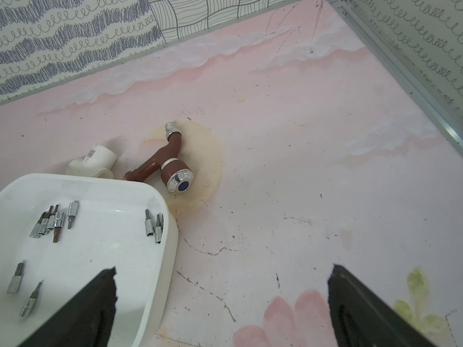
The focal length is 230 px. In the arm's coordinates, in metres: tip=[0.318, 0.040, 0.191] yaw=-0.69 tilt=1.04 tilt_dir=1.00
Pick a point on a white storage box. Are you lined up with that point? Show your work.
White storage box: at (94, 250)
Where the gripper would land if lowered vertically: (252, 295)
Offset right in the image ~ -0.200 m
Offset up in the image ~ 0.045 m
Image right, in the arm's axes = (cos(yaw), sin(yaw)) = (cos(-0.69), sin(-0.69)) = (0.771, -0.637)
Image up, in the arm's axes = (-sin(yaw), cos(yaw)) = (0.637, 0.771)
Move = offset right * image right + offset up * image up = -0.200 * (0.771, -0.637) + 0.045 * (0.637, 0.771) = (-0.126, 0.162) m
New position = tip + move = (0.318, 0.040) + (-0.126, 0.162) = (0.192, 0.202) m
Length of the move = sqrt((-0.126)**2 + 0.162**2) = 0.205 m
Lined up (within 0.02 m)? 0.205 >= 0.02, so no
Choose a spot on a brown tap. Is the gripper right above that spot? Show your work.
Brown tap: at (168, 162)
Where the gripper would land if lowered vertically: (252, 295)
Offset right in the image ~ -0.098 m
Offset up in the image ~ 0.139 m
Image right, in the arm's axes = (cos(yaw), sin(yaw)) = (cos(-0.69), sin(-0.69)) = (0.771, -0.637)
Image up, in the arm's axes = (-sin(yaw), cos(yaw)) = (0.637, 0.771)
Move = offset right * image right + offset up * image up = -0.098 * (0.771, -0.637) + 0.139 * (0.637, 0.771) = (0.013, 0.170) m
New position = tip + move = (0.318, 0.040) + (0.013, 0.170) = (0.331, 0.210) m
Length of the move = sqrt(0.013**2 + 0.170**2) = 0.170 m
Lined up (within 0.02 m)? 0.170 >= 0.02, so no
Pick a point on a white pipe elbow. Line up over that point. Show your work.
White pipe elbow: at (92, 162)
Where the gripper would land if lowered vertically: (252, 295)
Offset right in the image ~ -0.212 m
Offset up in the image ~ 0.149 m
Image right, in the arm's axes = (cos(yaw), sin(yaw)) = (cos(-0.69), sin(-0.69)) = (0.771, -0.637)
Image up, in the arm's axes = (-sin(yaw), cos(yaw)) = (0.637, 0.771)
Move = offset right * image right + offset up * image up = -0.212 * (0.771, -0.637) + 0.149 * (0.637, 0.771) = (-0.069, 0.250) m
New position = tip + move = (0.318, 0.040) + (-0.069, 0.250) = (0.249, 0.290) m
Length of the move = sqrt((-0.069)**2 + 0.250**2) = 0.259 m
Lined up already (within 0.02 m)? 0.259 >= 0.02, so no
